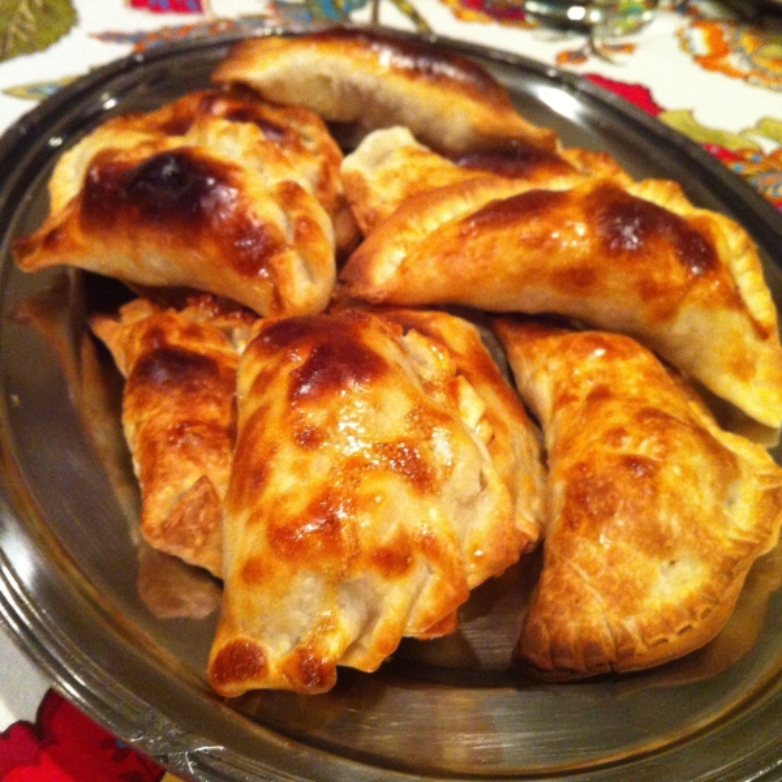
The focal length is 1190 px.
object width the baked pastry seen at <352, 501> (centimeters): 9.3
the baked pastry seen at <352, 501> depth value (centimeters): 35.6
